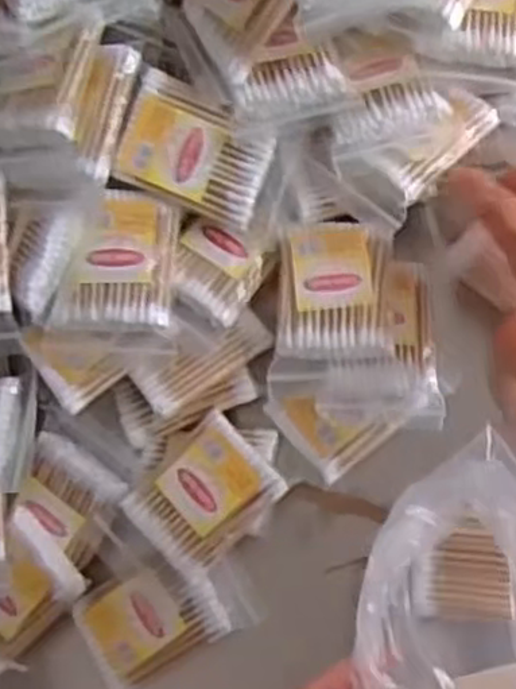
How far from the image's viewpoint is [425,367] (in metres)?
0.467

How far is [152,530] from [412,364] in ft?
0.516

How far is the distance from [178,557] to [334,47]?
271 mm

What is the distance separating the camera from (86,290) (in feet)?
1.549

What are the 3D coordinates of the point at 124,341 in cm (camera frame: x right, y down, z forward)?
(-6.6, -0.1, 47.7)

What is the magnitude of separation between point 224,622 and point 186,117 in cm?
25.8

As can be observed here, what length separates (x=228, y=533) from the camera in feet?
1.560

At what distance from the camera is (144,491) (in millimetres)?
487

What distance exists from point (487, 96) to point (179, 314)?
0.629 feet

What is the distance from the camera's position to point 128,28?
1.574 feet

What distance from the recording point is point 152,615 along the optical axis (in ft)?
1.595

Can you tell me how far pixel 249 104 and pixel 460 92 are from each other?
106mm

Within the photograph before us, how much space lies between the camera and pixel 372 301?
1.512 ft

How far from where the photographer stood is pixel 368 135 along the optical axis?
45.5 centimetres

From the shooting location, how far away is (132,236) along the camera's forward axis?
473 mm

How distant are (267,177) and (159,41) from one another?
0.088 m

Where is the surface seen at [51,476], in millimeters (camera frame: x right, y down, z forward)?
(-107, 70, 496)

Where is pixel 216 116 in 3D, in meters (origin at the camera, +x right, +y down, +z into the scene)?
(-0.019, -0.112, 0.468)
